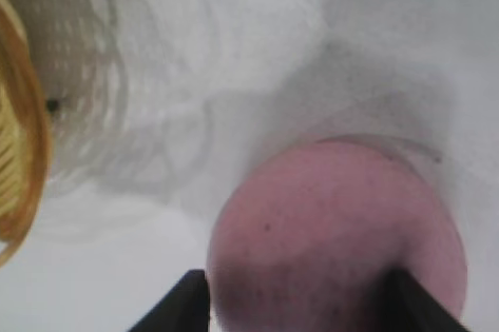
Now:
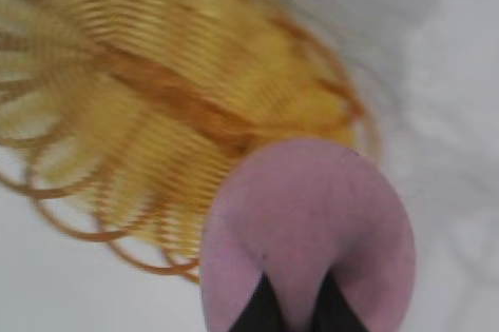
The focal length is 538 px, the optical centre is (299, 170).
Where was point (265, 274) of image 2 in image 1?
moved
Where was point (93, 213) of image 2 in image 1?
out of view
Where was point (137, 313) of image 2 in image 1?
out of view
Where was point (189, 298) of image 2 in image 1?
out of view
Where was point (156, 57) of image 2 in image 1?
out of view
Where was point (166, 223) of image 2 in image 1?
out of view
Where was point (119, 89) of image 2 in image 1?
out of view
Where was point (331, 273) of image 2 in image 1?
moved
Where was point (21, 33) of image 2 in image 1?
out of view
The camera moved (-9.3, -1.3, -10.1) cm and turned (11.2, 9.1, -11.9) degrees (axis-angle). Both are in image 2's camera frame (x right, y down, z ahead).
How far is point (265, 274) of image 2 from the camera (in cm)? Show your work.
In image 1: it moved, so can't triangulate
Estimated depth ≈ 11.4 cm
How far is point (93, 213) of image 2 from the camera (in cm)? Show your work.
In image 1: out of view, so can't triangulate
Estimated depth ≈ 24.8 cm
